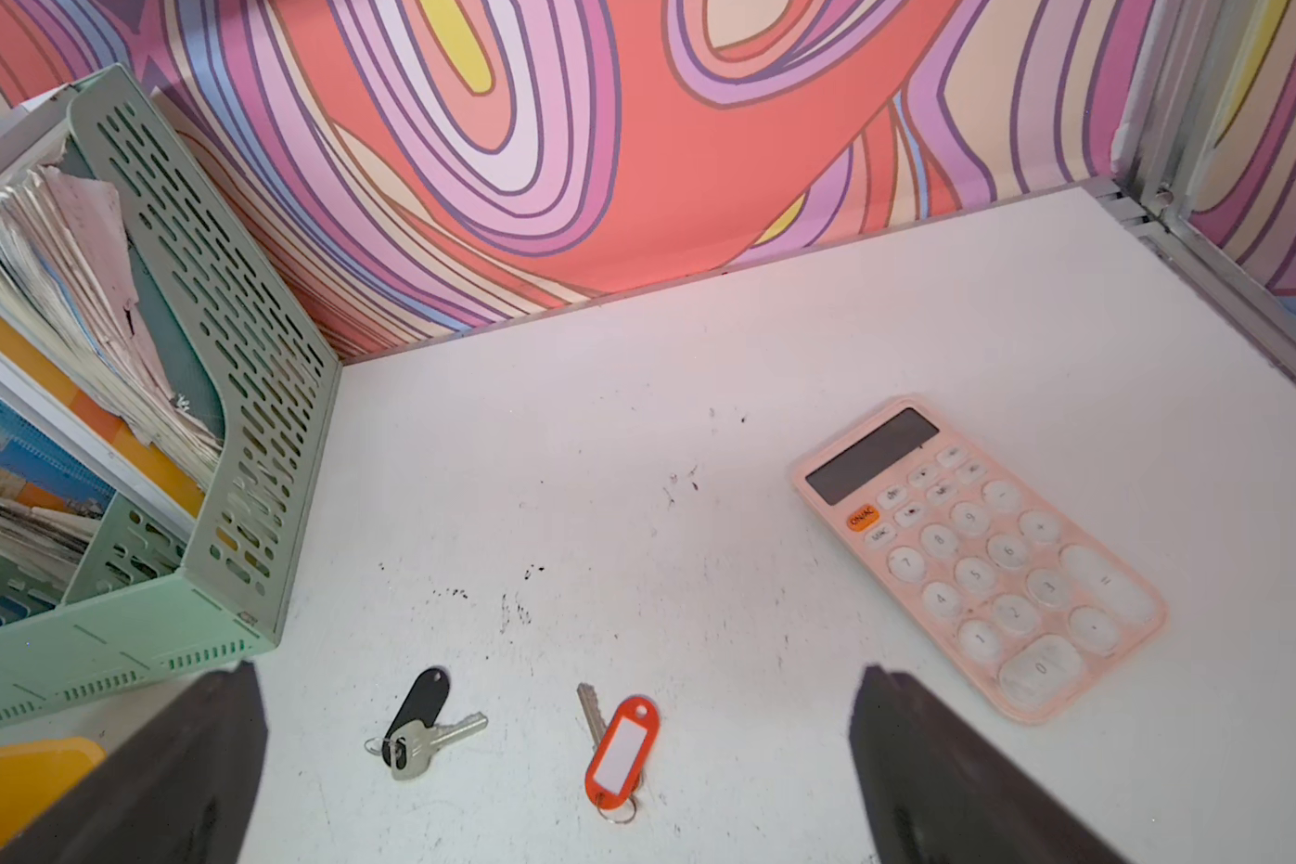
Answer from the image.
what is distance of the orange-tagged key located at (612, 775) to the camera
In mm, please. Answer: Roughly 295 mm from the viewpoint.
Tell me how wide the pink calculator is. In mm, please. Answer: Roughly 89 mm.
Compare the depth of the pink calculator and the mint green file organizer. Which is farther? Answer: The mint green file organizer is the more distant one.
